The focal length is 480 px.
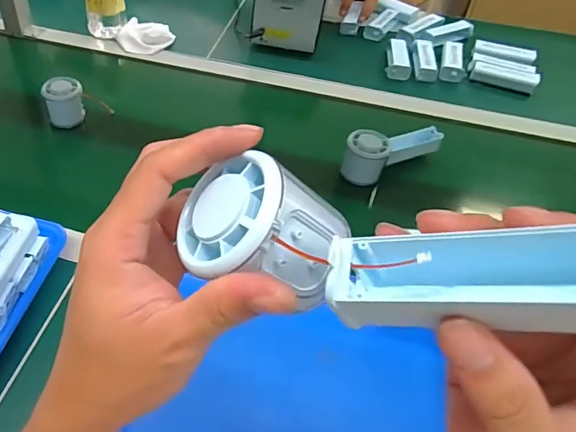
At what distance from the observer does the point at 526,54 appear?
3.088 ft

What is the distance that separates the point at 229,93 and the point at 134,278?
931mm

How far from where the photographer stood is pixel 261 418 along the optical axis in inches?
18.03

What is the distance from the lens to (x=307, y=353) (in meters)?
0.469

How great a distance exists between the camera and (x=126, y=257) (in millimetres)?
193

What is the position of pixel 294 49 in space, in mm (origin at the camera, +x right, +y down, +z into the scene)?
(7, -316, 907)

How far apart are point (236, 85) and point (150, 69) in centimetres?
20.1

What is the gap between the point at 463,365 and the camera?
174mm

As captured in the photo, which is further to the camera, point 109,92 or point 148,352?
point 109,92

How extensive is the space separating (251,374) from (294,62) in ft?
2.141

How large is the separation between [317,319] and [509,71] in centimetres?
67.2

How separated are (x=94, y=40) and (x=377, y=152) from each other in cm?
60.2

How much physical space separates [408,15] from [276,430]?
34.35 inches

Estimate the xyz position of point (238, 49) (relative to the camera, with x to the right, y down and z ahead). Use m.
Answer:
(-0.100, -0.325, 0.919)

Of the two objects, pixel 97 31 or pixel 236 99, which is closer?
pixel 97 31

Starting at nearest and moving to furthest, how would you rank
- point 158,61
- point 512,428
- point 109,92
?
1. point 512,428
2. point 158,61
3. point 109,92

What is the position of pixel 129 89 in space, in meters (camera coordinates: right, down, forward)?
(-0.340, -0.269, 0.973)

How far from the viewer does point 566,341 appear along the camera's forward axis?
20.3cm

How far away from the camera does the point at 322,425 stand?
44.9cm

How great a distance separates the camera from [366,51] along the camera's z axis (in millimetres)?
968

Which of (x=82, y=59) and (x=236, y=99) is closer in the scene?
(x=82, y=59)

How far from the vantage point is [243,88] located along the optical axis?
1069mm

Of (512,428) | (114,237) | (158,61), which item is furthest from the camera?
(158,61)
